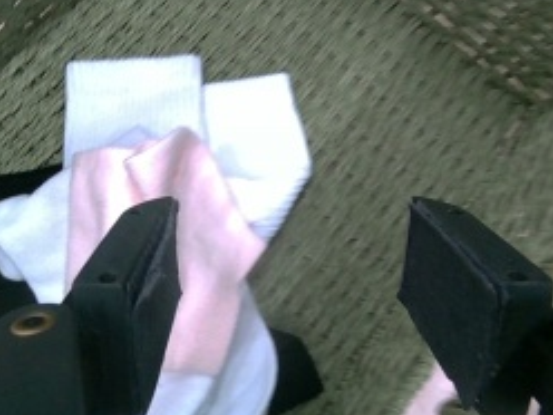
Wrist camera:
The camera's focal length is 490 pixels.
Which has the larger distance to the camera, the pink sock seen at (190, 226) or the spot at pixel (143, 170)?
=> the pink sock seen at (190, 226)
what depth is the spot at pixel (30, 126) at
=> 9.5 in
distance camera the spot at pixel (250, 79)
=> 10.2 in
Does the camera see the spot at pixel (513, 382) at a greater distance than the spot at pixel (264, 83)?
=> nope
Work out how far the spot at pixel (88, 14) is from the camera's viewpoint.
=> 10.2 in
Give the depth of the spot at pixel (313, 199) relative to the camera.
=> 10.3 in
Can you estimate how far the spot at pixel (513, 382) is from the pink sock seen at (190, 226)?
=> 5.6 in
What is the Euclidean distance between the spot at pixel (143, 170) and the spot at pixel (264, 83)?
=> 4.4 in
